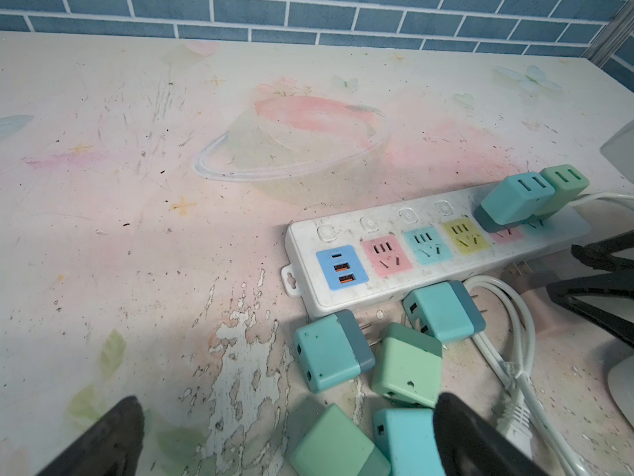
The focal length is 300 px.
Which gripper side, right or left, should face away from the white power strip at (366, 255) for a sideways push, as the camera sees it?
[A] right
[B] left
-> [B] left
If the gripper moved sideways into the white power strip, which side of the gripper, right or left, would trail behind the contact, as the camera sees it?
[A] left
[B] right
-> [A] left
